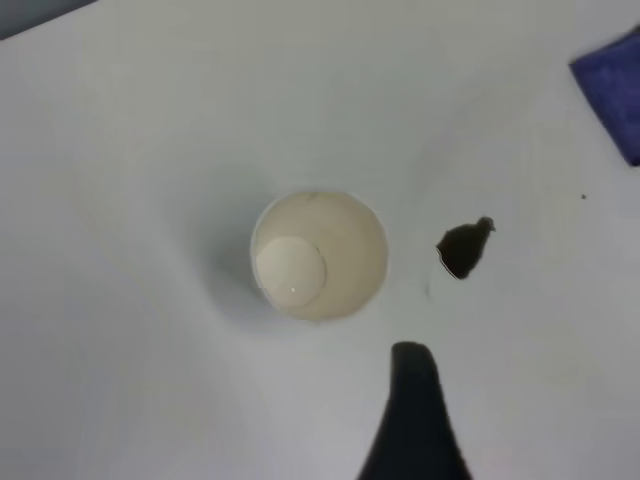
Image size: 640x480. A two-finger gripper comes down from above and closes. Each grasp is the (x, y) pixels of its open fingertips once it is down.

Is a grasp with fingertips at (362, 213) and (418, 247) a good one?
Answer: No

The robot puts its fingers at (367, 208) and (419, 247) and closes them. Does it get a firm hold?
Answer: No

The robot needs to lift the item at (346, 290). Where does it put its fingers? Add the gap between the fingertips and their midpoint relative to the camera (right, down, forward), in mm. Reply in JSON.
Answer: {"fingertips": [[339, 265], [399, 308]], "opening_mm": 56, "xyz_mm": [32, 30, 454]}

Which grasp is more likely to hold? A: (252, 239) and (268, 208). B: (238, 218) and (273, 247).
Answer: B

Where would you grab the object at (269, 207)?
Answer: [[244, 215], [276, 232]]

